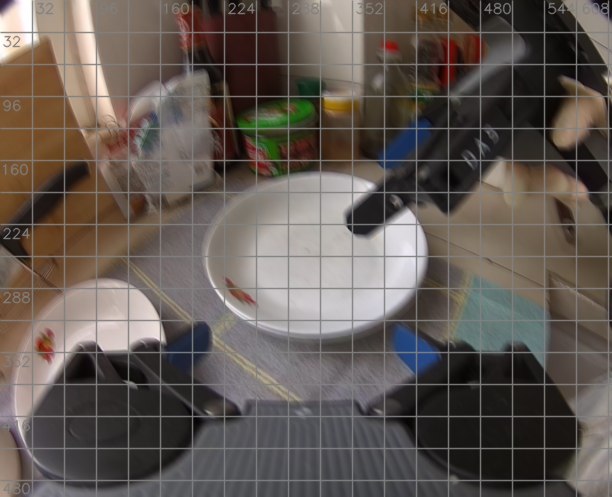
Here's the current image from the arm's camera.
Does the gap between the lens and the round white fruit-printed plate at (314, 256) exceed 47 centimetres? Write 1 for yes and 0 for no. 0
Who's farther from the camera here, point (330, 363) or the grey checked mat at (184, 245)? the grey checked mat at (184, 245)
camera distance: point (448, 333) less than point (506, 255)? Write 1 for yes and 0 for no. 1
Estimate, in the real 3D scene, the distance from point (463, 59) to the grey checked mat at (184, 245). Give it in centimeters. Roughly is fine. 56 centimetres
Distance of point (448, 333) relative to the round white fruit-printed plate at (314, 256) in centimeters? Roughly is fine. 13 centimetres
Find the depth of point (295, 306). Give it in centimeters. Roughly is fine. 22 centimetres
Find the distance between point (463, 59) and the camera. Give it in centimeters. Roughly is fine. 37 centimetres
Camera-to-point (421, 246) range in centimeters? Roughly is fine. 21 centimetres
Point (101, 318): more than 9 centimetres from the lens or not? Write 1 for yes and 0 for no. 1
